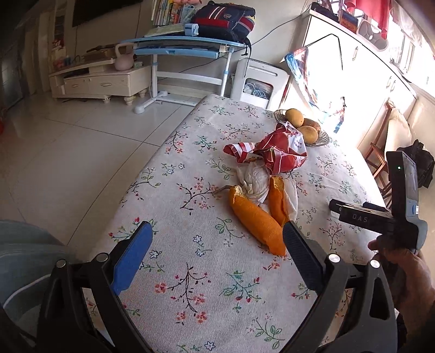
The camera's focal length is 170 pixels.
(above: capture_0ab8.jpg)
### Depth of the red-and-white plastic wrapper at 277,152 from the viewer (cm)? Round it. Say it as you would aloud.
nineteen centimetres

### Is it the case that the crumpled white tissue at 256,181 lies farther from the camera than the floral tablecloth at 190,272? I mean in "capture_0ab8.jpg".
yes

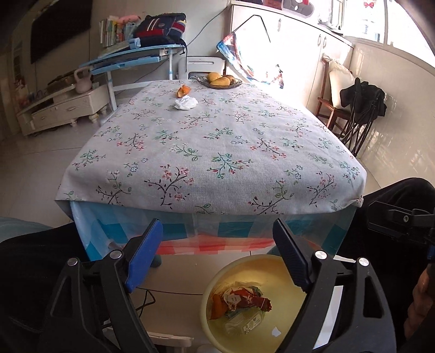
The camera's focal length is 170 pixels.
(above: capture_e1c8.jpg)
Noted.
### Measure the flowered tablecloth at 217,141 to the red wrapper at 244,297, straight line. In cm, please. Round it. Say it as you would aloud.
thirty-six centimetres

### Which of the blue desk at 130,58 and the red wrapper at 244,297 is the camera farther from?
the blue desk

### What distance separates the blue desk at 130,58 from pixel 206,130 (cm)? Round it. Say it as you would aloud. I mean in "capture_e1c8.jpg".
one hundred nine centimetres

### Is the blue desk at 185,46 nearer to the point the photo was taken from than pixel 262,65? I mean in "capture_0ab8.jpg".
yes

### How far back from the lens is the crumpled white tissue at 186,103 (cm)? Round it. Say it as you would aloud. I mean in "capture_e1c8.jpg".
thirty-one centimetres

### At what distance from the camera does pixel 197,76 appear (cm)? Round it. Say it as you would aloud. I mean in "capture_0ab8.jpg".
one hundred six centimetres

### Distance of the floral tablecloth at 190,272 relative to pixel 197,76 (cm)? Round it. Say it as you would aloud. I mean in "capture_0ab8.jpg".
one hundred twenty-five centimetres

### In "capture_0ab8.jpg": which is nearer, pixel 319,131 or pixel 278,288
pixel 278,288

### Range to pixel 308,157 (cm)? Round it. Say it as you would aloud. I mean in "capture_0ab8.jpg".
twenty-nine centimetres

